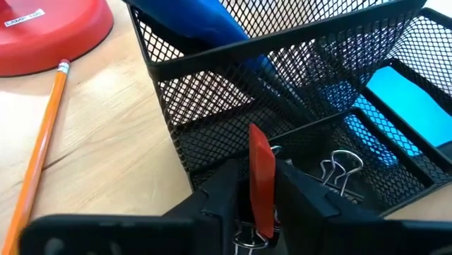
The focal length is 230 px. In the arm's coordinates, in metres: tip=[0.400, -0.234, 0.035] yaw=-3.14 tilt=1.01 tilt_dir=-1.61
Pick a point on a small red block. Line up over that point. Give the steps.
Small red block: at (261, 178)
Where the gripper would land: (249, 169)
Gap right in the picture ≈ 0.002 m
Gap up in the picture ≈ -0.013 m
Picture right, in the arm's axes = (cos(yaw), sin(yaw)) = (cos(-3.14), sin(-3.14)) = (-1.000, -0.002)
Picture up, in the arm's axes = (-sin(yaw), cos(yaw)) = (0.002, -1.000)
Move = gap right × picture right + gap up × picture up = 0.002 × (-1.000, -0.002) + (-0.013) × (0.002, -1.000) = (-0.002, 0.013) m
Target = tip + move = (0.400, -0.234) + (-0.002, 0.013) = (0.398, -0.221) m
Length of the move = √((-0.002)² + 0.013²) = 0.013 m
Lined up before moving (within 0.02 m)? 0.013 < 0.02, so yes
